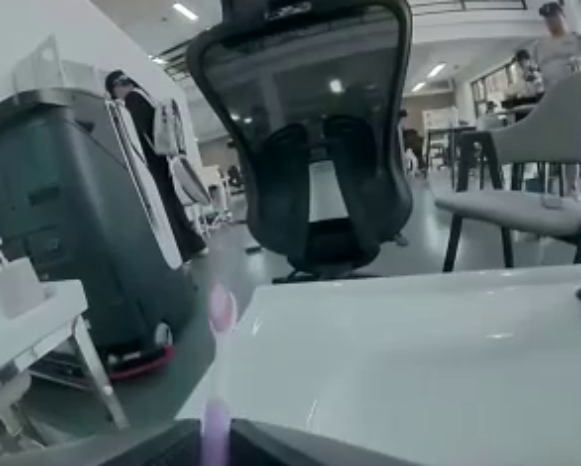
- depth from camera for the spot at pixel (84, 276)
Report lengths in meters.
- approx. 0.79 meters
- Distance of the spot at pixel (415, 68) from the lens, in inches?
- approx. 191 inches
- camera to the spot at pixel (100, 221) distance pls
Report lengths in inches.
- approx. 32 inches
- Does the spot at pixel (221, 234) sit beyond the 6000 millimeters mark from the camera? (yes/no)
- no
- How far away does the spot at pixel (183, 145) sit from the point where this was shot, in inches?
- approx. 80 inches
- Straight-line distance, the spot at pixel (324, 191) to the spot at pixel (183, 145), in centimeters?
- approx. 160 centimeters
